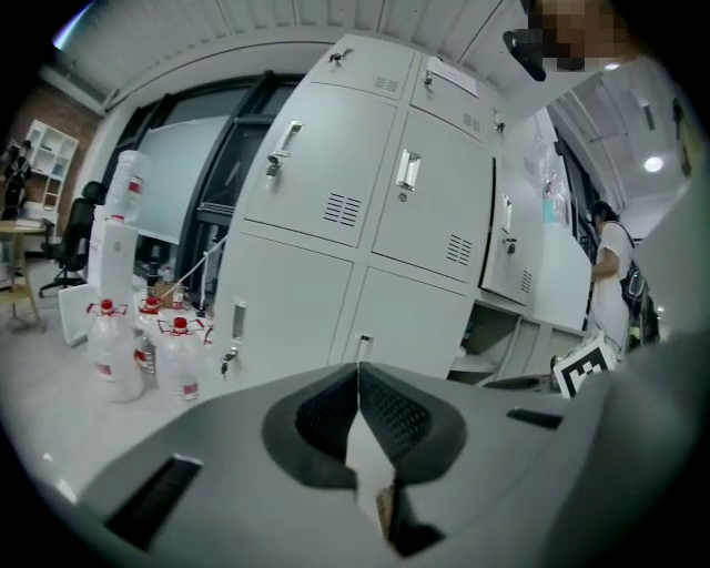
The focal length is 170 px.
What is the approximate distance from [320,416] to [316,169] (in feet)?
1.348

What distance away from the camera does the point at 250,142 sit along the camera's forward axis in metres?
1.013

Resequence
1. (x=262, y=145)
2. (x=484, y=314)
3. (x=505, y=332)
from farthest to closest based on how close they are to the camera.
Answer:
1. (x=484, y=314)
2. (x=505, y=332)
3. (x=262, y=145)

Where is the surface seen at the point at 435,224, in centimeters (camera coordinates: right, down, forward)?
(18.2, -13.4, 35.8)

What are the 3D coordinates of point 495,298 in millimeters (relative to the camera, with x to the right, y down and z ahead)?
(386, 48, 389)

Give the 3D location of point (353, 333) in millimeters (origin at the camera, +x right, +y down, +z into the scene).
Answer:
(-8, 113, 358)

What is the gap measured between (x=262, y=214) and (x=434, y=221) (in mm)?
385

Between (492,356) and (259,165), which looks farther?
(492,356)

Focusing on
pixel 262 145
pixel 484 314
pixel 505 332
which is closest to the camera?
pixel 262 145

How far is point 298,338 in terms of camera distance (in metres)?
0.348

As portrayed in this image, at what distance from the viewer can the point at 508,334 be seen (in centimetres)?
48.1

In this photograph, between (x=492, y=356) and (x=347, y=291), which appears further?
(x=492, y=356)

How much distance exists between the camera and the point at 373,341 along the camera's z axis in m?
0.364

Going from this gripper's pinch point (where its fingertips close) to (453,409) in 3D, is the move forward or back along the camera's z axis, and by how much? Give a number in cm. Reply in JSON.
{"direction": "back", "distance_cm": 5.8}

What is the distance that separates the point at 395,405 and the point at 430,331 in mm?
347

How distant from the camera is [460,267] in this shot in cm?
37.2

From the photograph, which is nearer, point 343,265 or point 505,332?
point 343,265

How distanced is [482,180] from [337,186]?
0.401 metres

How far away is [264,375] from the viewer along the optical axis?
1.137 feet

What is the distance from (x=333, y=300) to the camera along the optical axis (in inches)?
13.73

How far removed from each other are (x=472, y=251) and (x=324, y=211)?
14.46 inches

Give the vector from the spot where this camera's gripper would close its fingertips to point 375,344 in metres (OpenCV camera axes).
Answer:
(0.034, 0.089, 0.255)

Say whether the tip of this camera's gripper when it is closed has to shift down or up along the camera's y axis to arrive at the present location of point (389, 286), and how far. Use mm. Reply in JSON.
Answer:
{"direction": "up", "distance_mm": 43}

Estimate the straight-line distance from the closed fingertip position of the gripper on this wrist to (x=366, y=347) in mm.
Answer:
272

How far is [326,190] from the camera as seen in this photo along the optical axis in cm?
32.9

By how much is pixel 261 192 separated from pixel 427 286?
0.430 metres

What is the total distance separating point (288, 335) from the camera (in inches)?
13.60
